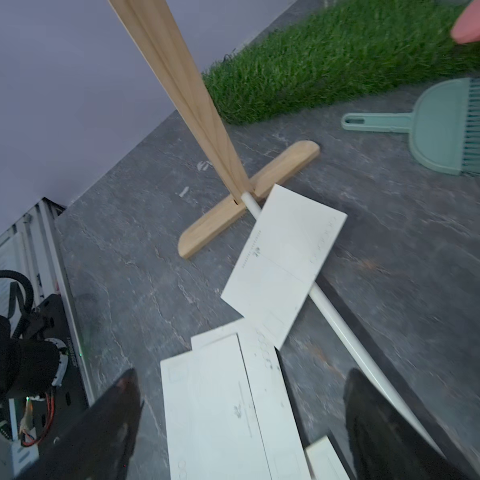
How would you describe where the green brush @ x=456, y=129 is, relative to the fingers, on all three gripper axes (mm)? right by 232, up by 52, forward by 247
